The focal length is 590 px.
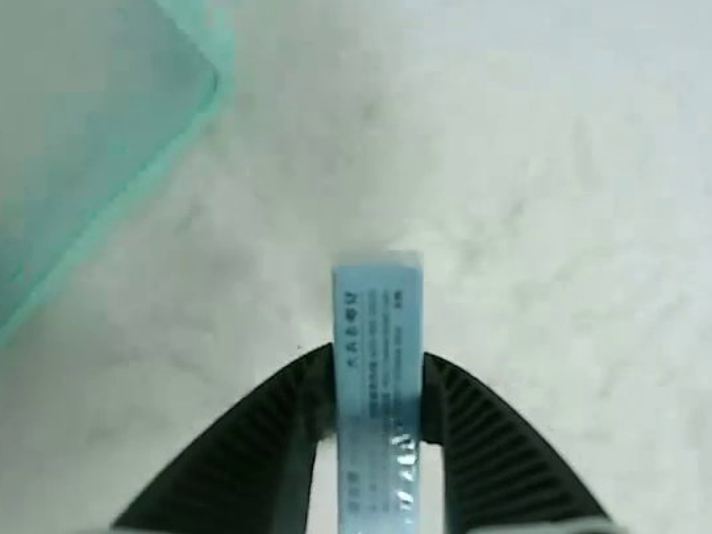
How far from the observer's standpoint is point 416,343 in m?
0.121

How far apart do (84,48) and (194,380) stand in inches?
4.04

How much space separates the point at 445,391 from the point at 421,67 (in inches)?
4.05

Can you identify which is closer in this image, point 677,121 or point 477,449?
point 477,449

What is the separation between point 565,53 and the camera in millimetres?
176

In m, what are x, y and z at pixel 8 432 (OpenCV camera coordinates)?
(-0.106, 0.051, 0.188)

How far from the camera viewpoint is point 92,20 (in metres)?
0.179

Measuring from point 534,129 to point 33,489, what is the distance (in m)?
0.190

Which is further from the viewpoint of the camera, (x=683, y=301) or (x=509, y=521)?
(x=683, y=301)

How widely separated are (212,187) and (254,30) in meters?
0.047

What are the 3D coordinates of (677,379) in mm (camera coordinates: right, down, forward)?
(105, 37, 188)

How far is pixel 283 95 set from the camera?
17.8 centimetres

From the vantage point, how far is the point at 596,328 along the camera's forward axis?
18.6 cm

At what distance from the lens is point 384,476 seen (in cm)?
12.8

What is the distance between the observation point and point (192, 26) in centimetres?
17.8

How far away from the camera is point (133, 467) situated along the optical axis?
0.189 metres

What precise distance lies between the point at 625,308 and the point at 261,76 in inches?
5.25

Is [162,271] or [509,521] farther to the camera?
[162,271]

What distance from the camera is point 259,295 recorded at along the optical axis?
184mm

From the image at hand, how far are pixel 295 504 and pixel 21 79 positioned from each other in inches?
5.90

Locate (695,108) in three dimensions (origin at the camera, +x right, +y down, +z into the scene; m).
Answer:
(0.104, -0.049, 0.178)
